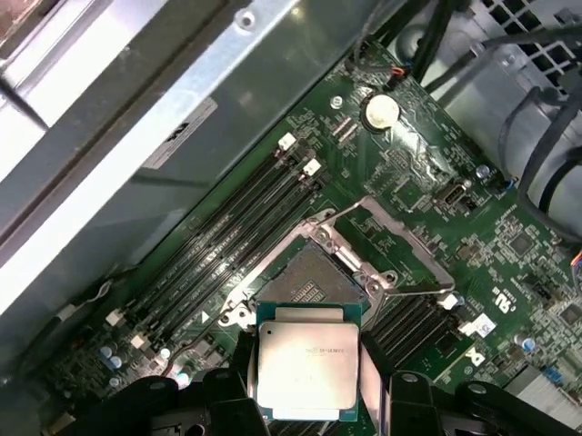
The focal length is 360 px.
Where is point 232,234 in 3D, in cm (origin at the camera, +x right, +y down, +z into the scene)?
(-3.6, 0.6, 22.9)

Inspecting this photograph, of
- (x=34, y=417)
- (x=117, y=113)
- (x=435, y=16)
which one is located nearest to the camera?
(x=117, y=113)

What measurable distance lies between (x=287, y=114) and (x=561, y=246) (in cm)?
19.5

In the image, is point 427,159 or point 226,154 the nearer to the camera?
point 226,154

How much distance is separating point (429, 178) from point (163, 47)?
0.631ft

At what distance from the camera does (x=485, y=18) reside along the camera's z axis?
22.9 cm

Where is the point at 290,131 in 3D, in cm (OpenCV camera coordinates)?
(0.1, -5.8, 22.4)

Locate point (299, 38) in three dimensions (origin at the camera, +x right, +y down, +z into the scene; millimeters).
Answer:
(4, -69, 132)

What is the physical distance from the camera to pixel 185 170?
154mm

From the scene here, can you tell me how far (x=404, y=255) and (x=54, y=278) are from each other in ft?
0.622

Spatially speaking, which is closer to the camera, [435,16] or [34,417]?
[34,417]

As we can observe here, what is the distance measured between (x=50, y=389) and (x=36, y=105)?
23.2 cm

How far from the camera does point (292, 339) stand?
150 millimetres

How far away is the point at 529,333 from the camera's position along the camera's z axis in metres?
0.236

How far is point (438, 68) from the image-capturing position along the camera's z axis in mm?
237

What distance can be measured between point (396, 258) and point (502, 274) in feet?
0.233

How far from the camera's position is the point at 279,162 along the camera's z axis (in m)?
0.223

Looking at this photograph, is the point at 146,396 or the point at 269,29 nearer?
the point at 269,29

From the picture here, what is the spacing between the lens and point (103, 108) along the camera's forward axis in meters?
0.074

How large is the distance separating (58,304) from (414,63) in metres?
0.247

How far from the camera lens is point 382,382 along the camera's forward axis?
111mm

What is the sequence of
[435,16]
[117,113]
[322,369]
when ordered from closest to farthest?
[117,113], [322,369], [435,16]

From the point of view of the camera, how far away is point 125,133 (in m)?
0.076
